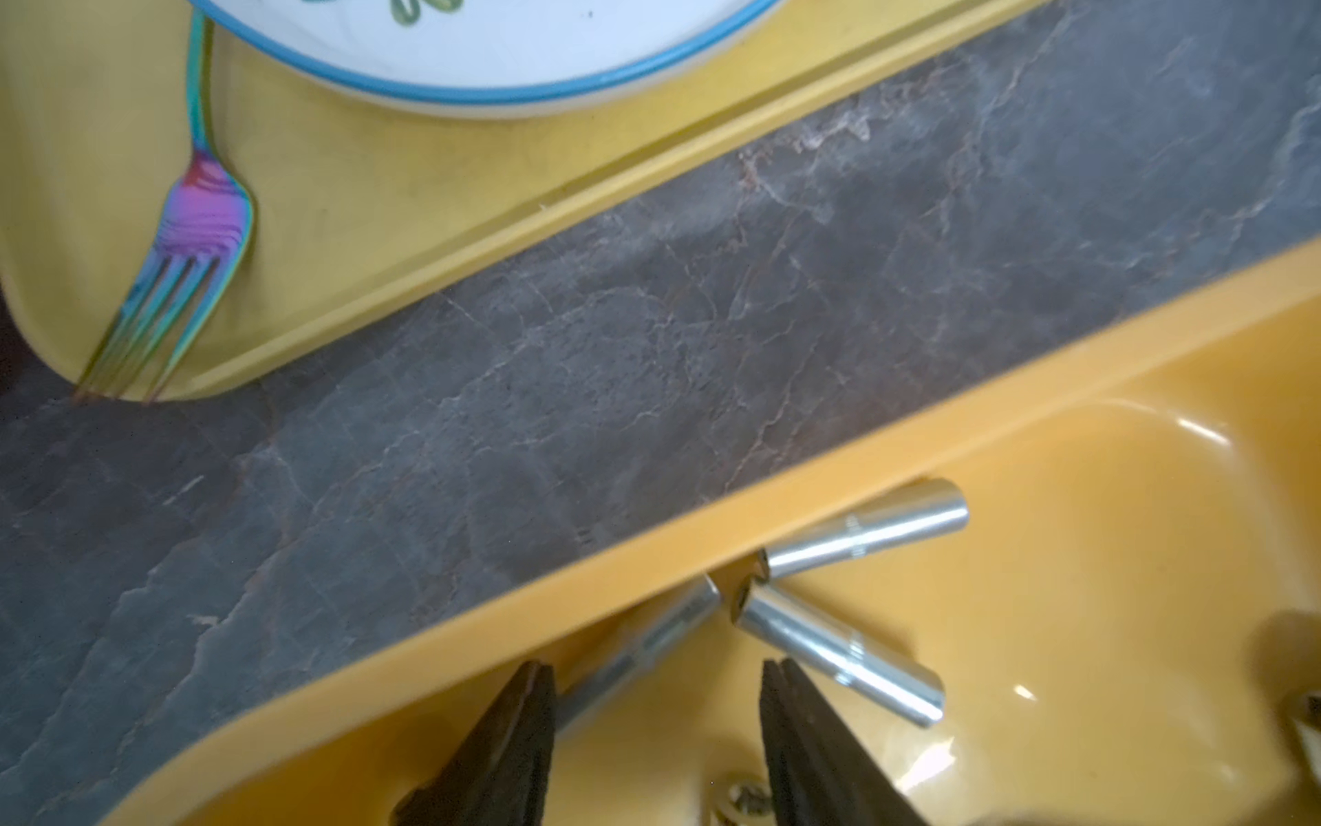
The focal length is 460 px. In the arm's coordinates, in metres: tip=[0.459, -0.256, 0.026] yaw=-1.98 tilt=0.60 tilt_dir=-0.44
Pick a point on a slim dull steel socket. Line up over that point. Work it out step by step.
Slim dull steel socket: at (646, 644)
Spot straight below the gripper: (655, 663)
Offset right in the picture ≈ -0.002 m
Offset up in the picture ≈ 0.005 m
Picture right, in the arm's axes = (cos(yaw), sin(yaw)) = (cos(-1.98), sin(-1.98)) = (-0.398, -0.917)
Picture up, in the arm's axes = (-sin(yaw), cos(yaw)) = (0.917, -0.398)
Move = offset right * picture right + offset up * picture up = -0.002 * (-0.398, -0.917) + 0.005 * (0.917, -0.398) = (0.005, 0.000) m
Goal = tip + move = (0.459, -0.256) + (0.005, 0.000) = (0.464, -0.256) m
Distance to move = sqrt(0.005^2 + 0.000^2) = 0.005 m
Lined up to begin with (within 0.02 m)? 0.005 < 0.02, so yes
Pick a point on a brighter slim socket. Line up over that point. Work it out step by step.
Brighter slim socket: at (837, 661)
Spot straight below the gripper: (655, 663)
Offset right in the picture ≈ 0.040 m
Offset up in the picture ≈ 0.002 m
Picture right, in the arm's axes = (cos(yaw), sin(yaw)) = (cos(-1.98), sin(-1.98)) = (-0.398, -0.917)
Picture up, in the arm's axes = (-sin(yaw), cos(yaw)) = (0.917, -0.398)
Move = offset right * picture right + offset up * picture up = 0.040 * (-0.398, -0.917) + 0.002 * (0.917, -0.398) = (-0.014, -0.037) m
Goal = tip + move = (0.459, -0.256) + (-0.014, -0.037) = (0.445, -0.293) m
Distance to move = sqrt((-0.014)^2 + (-0.037)^2) = 0.040 m
Lined up to begin with (within 0.02 m)? 0.040 >= 0.02, so no
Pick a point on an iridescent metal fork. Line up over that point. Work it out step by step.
Iridescent metal fork: at (192, 235)
Spot straight below the gripper: (655, 663)
Offset right in the picture ≈ -0.115 m
Offset up in the picture ≈ 0.096 m
Picture right, in the arm's axes = (cos(yaw), sin(yaw)) = (cos(-1.98), sin(-1.98)) = (-0.398, -0.917)
Picture up, in the arm's axes = (-sin(yaw), cos(yaw)) = (0.917, -0.398)
Move = offset right * picture right + offset up * picture up = -0.115 * (-0.398, -0.917) + 0.096 * (0.917, -0.398) = (0.134, 0.067) m
Goal = tip + move = (0.459, -0.256) + (0.134, 0.067) = (0.593, -0.189) m
Distance to move = sqrt(0.134^2 + 0.067^2) = 0.150 m
Lined up to begin with (within 0.02 m)? 0.150 >= 0.02, so no
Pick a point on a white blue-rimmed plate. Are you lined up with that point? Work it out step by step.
White blue-rimmed plate: at (500, 57)
Spot straight below the gripper: (655, 663)
Offset right in the picture ≈ -0.036 m
Offset up in the picture ≈ 0.134 m
Picture right, in the arm's axes = (cos(yaw), sin(yaw)) = (cos(-1.98), sin(-1.98)) = (-0.398, -0.917)
Picture up, in the arm's axes = (-sin(yaw), cos(yaw)) = (0.917, -0.398)
Move = offset right * picture right + offset up * picture up = -0.036 * (-0.398, -0.917) + 0.134 * (0.917, -0.398) = (0.137, -0.020) m
Goal = tip + move = (0.459, -0.256) + (0.137, -0.020) = (0.596, -0.276) m
Distance to move = sqrt(0.137^2 + (-0.020)^2) = 0.138 m
Lined up (within 0.02 m)? 0.138 >= 0.02, so no
